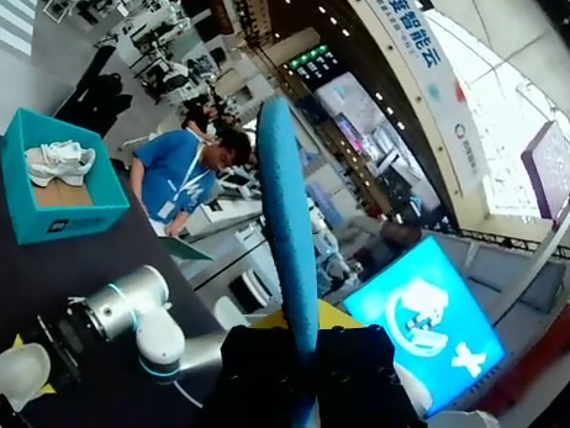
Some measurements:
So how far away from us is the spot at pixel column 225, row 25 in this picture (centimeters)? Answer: I'd estimate 609.1 centimeters.
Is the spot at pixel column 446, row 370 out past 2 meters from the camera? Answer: No.
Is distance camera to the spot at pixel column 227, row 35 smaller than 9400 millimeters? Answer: Yes.
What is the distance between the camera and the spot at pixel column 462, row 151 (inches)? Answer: The depth is 205.5 inches.
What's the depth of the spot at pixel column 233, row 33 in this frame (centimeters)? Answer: That's 637.3 centimeters.
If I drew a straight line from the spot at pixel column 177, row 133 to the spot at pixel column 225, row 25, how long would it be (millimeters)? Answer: Estimated: 7076 millimeters.
